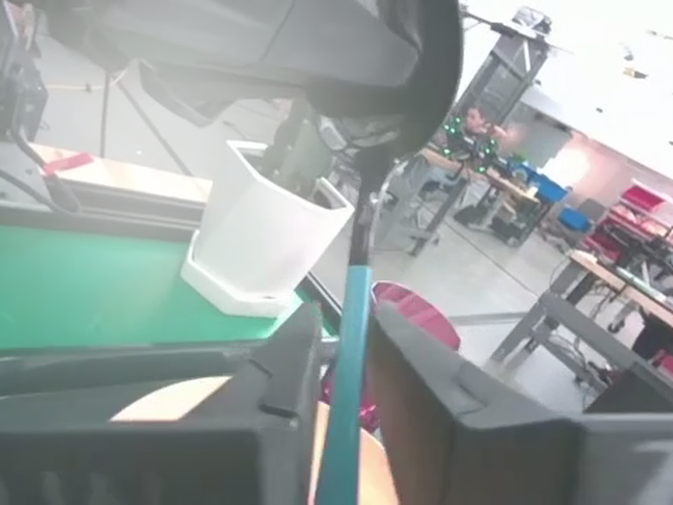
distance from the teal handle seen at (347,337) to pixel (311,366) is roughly 0.7in
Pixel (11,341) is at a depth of 11.8in.
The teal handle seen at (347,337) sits 3.7in from the camera.
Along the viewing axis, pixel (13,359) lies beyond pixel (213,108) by 4.0in.
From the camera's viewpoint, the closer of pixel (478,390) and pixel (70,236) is pixel (478,390).
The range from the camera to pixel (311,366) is 3.0in.
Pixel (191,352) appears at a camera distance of 14.6in.
